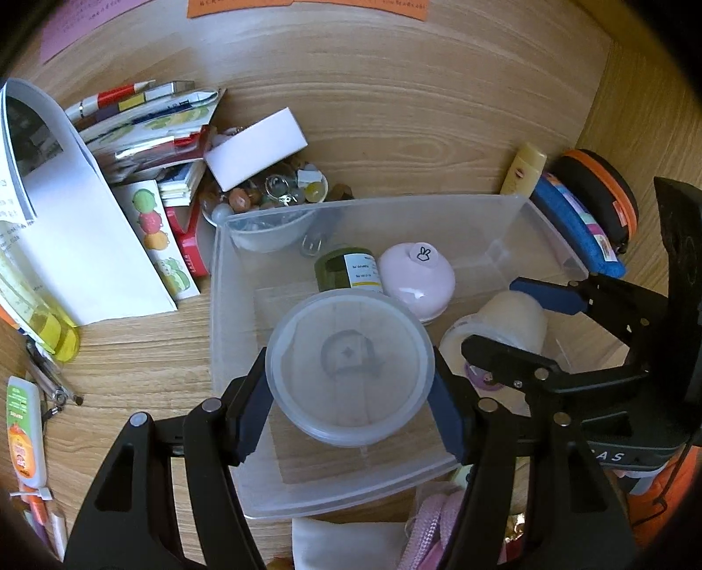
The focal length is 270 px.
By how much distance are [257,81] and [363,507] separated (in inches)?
13.03

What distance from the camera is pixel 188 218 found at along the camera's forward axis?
0.17 m

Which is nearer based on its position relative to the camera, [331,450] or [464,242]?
[331,450]

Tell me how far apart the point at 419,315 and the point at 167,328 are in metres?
0.20

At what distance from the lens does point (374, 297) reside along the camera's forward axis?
0.367 ft

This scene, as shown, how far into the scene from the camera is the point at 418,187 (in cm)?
31.5

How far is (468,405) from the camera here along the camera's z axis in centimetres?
7.5

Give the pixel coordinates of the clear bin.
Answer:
(541, 222)

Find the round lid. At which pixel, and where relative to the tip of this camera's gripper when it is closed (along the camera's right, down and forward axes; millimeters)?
(348, 366), offset (-1, -5, -36)

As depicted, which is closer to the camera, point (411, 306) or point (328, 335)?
point (328, 335)

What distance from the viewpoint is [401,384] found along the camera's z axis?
9.2 centimetres

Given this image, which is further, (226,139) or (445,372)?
(226,139)

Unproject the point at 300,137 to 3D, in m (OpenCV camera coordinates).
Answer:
(-0.036, -0.103, 0.168)

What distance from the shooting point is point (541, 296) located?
0.502 feet

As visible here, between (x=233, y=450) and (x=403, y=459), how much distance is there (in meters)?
0.12

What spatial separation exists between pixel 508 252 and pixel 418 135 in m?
0.16

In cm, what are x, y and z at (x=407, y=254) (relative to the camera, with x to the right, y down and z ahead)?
(4.0, -2.1, 18.8)

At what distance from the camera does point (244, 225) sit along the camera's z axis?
16.5 cm

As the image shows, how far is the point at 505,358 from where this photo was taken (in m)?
0.11
